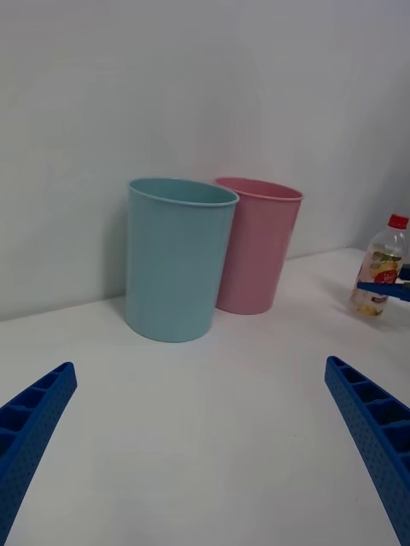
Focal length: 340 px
From the look of it, pixel column 56, row 393 is 5 in from the camera.
Pixel column 143, row 6 sits 18 in from the camera.
In this photo, of pixel column 211, row 405 and pixel column 357, row 118, the one closer to the camera is pixel column 211, row 405.
From the look of it, pixel column 267, row 22 is 23 in from the camera.
The camera sees pixel column 285, row 476 at a depth of 13 in.
From where the picture was taken, pixel column 159, row 409 is about 15 in away.
The estimated distance from pixel column 357, row 118 to pixel column 159, row 409 is 33 in.
The straight-line distance between pixel column 285, row 476 and pixel column 211, row 405 is 4 in.
